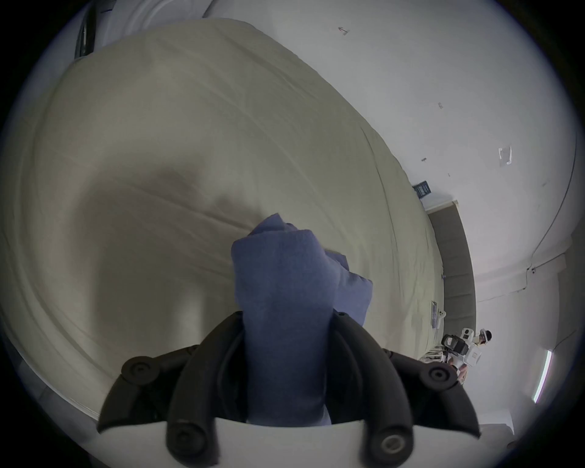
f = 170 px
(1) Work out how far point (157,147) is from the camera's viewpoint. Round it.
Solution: I'd estimate 12 cm.
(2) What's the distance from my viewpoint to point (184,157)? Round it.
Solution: About 14 cm.
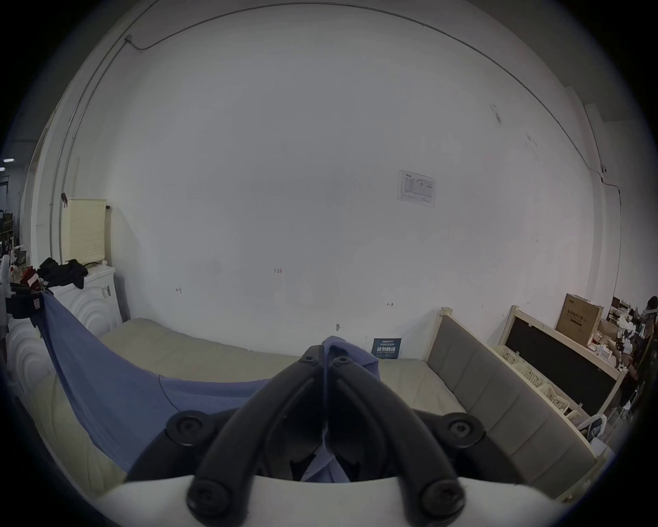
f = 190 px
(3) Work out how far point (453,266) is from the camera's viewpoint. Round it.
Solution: I'd estimate 100 cm.
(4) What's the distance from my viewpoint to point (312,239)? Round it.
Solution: About 94 cm.
